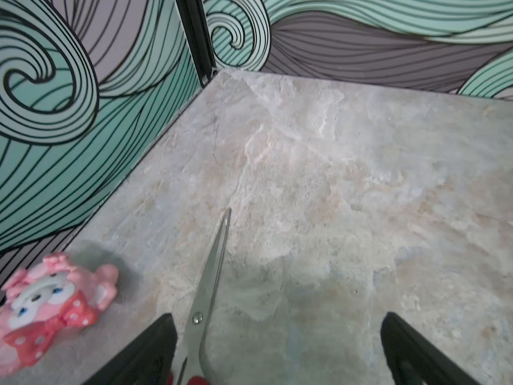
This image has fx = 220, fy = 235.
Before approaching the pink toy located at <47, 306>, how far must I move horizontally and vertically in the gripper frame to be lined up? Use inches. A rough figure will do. 5 to the left; 1 down
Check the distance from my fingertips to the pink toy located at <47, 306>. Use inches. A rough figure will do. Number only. 6
